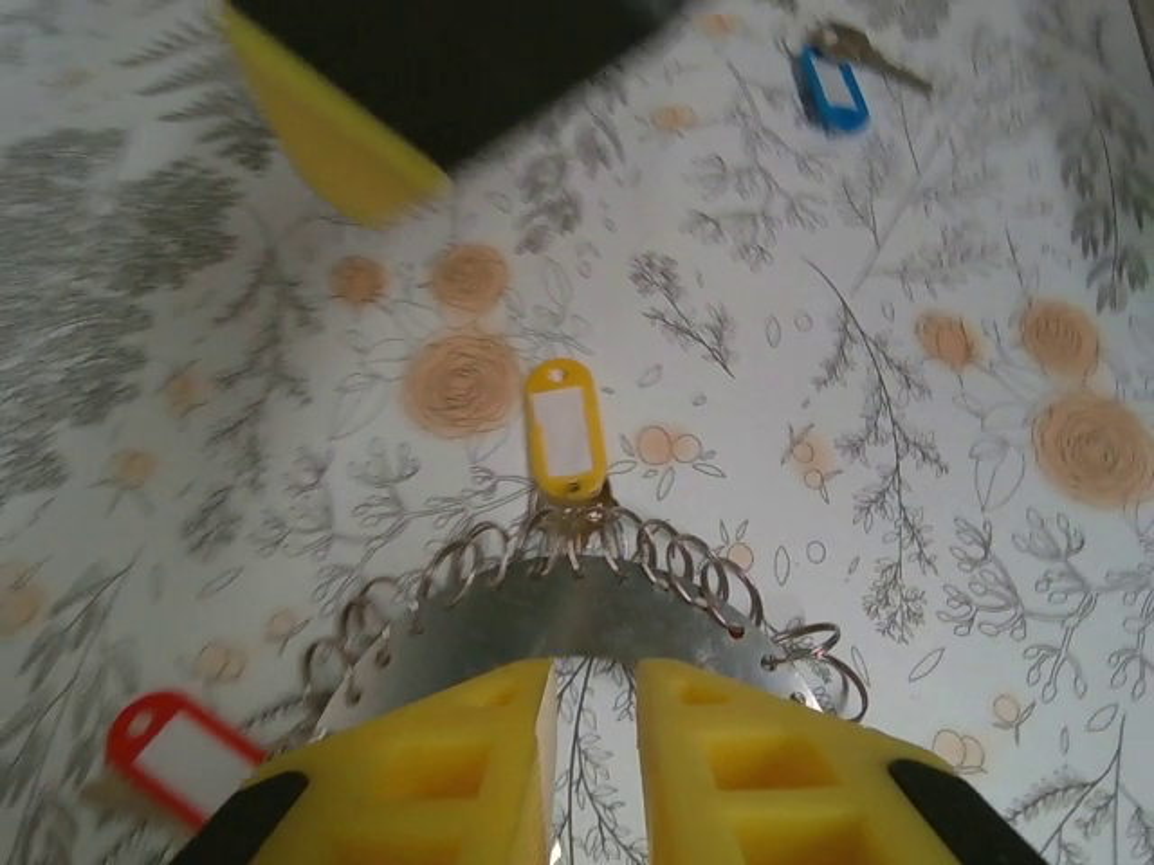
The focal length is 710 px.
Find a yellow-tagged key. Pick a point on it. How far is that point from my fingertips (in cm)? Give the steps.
Where the fingertips would meet: at (596, 690), depth ~ 9.4 cm
Yellow-tagged key: at (565, 431), depth ~ 22.2 cm
Ahead = object depth - fingertip depth = 22.2 - 9.4 = 12.8 cm
Right of the fingertips ~ -0.7 cm
Down from the fingertips ~ -3.5 cm
Distance = sqrt(ahead**2 + right**2 + down**2) = sqrt(12.8**2 + (-0.7)**2 + (-3.5)**2) = 13.3 cm
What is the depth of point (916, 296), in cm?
24.3
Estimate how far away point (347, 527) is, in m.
0.210
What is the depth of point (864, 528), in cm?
21.0
